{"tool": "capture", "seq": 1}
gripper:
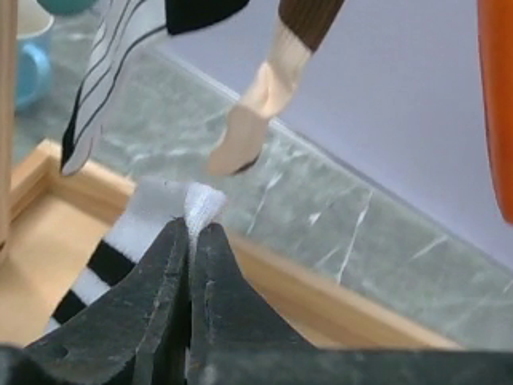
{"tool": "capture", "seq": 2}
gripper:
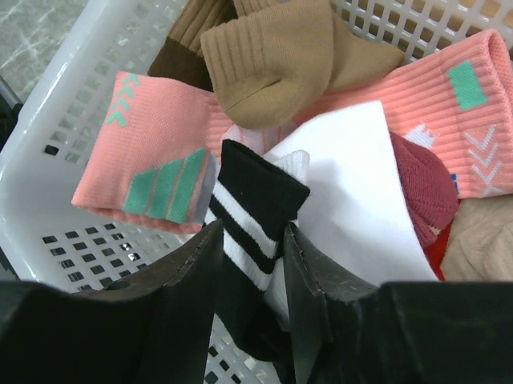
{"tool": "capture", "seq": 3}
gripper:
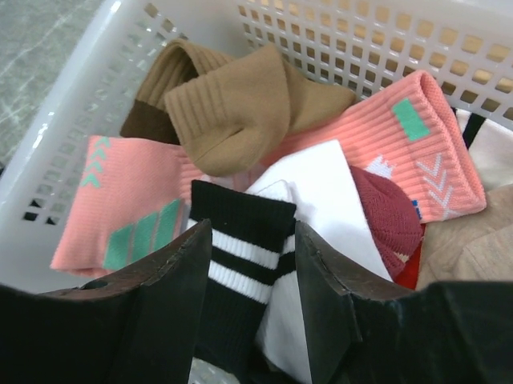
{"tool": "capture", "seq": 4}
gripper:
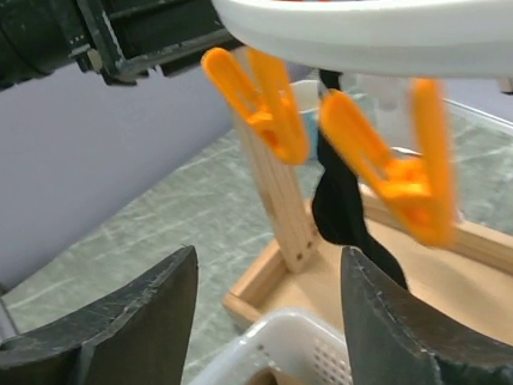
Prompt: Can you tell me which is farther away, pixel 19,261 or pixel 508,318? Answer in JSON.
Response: {"answer": "pixel 19,261"}

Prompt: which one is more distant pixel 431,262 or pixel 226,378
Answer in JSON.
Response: {"answer": "pixel 431,262"}

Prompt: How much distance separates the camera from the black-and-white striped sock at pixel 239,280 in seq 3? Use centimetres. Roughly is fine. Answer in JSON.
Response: {"answer_cm": 17}

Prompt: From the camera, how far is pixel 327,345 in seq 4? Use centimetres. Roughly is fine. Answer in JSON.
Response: {"answer_cm": 44}

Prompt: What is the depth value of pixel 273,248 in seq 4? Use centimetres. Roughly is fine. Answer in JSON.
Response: {"answer_cm": 58}

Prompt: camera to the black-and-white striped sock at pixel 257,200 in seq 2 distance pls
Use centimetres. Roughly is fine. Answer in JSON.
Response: {"answer_cm": 16}

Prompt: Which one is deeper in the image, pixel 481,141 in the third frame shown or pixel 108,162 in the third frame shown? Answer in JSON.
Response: {"answer": "pixel 108,162 in the third frame shown"}

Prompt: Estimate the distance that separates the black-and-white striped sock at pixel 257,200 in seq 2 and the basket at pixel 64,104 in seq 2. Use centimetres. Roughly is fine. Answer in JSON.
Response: {"answer_cm": 13}

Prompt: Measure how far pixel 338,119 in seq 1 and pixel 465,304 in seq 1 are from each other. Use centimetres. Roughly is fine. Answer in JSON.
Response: {"answer_cm": 24}

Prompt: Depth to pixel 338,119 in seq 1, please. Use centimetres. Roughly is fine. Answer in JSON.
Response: {"answer_cm": 73}

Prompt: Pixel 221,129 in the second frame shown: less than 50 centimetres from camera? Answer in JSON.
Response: {"answer": true}

